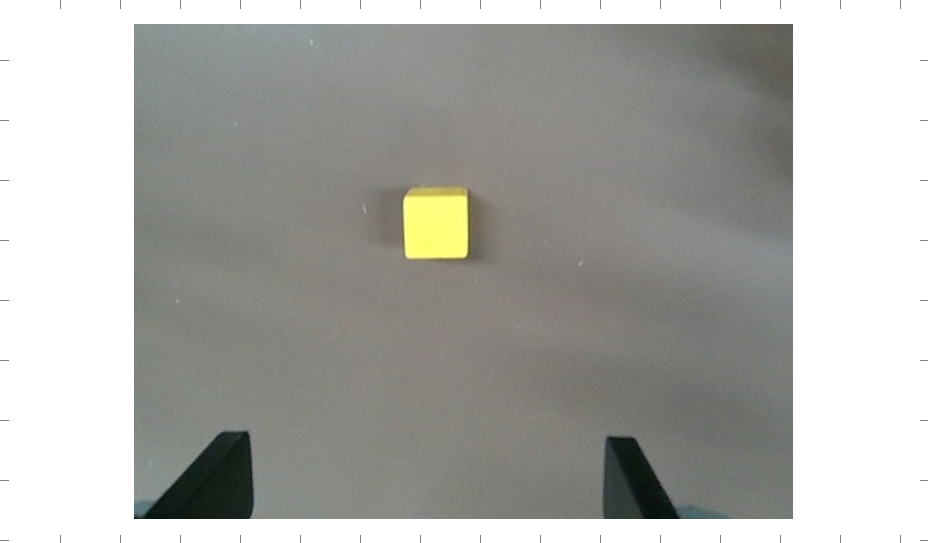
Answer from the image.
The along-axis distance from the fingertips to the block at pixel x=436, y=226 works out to 31.2 centimetres.
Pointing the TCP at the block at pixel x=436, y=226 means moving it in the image up.
